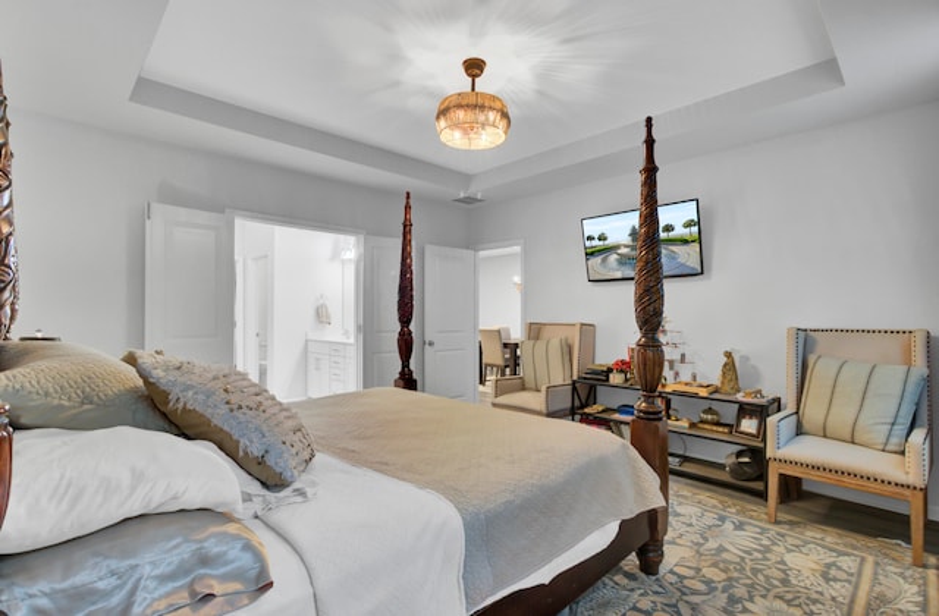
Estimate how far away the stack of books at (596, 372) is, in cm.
425.2
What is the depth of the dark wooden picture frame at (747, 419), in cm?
330.7
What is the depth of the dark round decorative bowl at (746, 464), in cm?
332.8
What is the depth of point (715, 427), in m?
3.473
